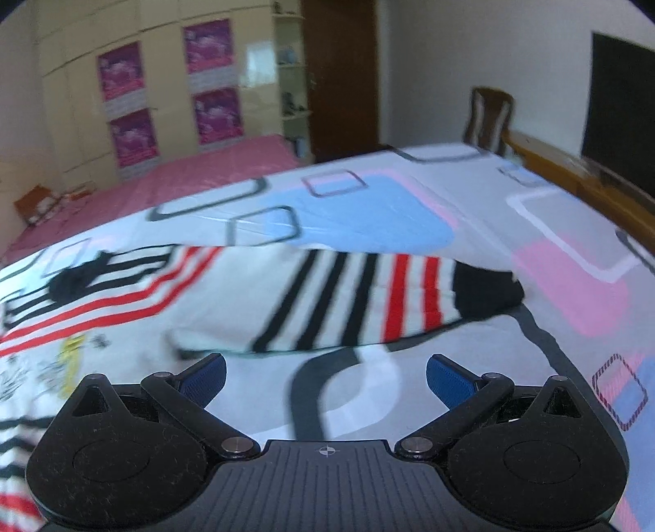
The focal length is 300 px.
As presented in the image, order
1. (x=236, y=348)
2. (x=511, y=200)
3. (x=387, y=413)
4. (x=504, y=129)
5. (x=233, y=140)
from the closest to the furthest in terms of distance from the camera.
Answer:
(x=387, y=413) < (x=236, y=348) < (x=511, y=200) < (x=504, y=129) < (x=233, y=140)

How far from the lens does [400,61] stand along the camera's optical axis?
8.044ft

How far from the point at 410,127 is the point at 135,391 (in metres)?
3.295

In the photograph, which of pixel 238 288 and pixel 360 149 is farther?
pixel 360 149

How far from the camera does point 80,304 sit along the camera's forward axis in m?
0.327

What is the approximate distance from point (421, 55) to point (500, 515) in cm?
313.2

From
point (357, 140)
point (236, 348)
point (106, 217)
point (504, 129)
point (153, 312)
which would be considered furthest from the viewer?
point (357, 140)

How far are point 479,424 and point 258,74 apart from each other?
2.730 meters

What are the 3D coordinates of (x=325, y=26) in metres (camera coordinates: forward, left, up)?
(2.241, 0.008, 2.567)

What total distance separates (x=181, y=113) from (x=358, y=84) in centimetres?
186.8

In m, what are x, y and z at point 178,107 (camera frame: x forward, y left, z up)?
(1.965, 1.210, 1.438)

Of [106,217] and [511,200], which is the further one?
[106,217]

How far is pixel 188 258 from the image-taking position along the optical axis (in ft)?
1.282

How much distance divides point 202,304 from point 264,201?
10.20 inches

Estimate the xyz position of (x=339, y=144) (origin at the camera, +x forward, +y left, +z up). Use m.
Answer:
(3.112, -0.140, 1.526)

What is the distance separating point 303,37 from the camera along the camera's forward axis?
7.411 feet

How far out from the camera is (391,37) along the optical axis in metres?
2.397

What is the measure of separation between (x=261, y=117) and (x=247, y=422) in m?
2.639

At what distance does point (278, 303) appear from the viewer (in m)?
0.315

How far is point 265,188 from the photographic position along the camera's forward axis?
1.853ft

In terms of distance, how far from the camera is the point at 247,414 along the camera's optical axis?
0.216 metres

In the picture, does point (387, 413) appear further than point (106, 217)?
No

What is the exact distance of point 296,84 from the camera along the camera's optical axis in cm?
252.9
